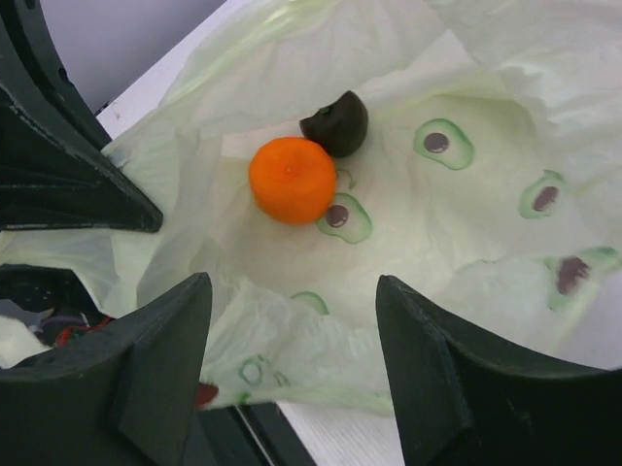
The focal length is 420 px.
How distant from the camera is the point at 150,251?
0.702 feet

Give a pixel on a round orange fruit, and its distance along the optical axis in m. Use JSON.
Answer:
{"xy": [292, 180], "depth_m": 0.357}

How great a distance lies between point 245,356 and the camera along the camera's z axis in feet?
0.72

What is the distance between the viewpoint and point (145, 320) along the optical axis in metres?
0.10

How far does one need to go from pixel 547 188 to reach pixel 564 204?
1.8cm

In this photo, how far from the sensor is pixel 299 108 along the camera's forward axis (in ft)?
0.90

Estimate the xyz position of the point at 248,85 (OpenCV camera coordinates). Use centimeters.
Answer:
(-3.5, -8.2, 23.3)

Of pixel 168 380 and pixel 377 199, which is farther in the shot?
pixel 377 199

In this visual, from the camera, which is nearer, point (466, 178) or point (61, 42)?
point (466, 178)

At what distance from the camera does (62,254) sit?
21.2cm

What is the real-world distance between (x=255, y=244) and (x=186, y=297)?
0.970ft

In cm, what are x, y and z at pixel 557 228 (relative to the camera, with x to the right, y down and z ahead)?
(19.4, -0.3, 33.4)

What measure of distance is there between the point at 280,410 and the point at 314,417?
0.03m

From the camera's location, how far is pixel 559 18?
18.3cm

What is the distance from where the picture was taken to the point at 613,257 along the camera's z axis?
185 millimetres

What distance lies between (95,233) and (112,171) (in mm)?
40

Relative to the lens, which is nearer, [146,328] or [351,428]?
[146,328]

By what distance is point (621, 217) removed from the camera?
0.18 meters
